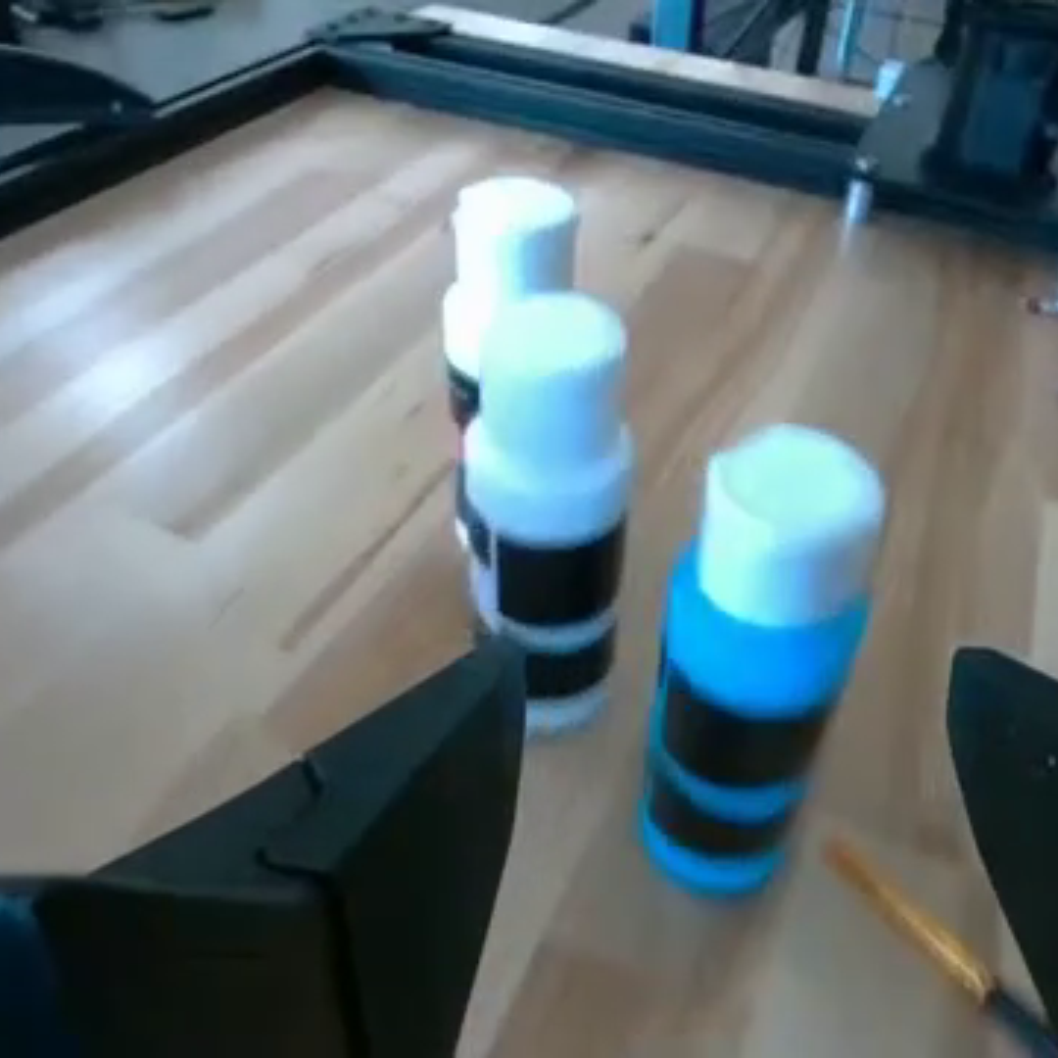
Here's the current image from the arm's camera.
Is the blue bottle at (x=759, y=662) small enough across to fit a 6 cm opening? (Y/N) Y
depth from camera for the blue bottle at (x=759, y=662)
Report lengths in cm. 15.1 cm
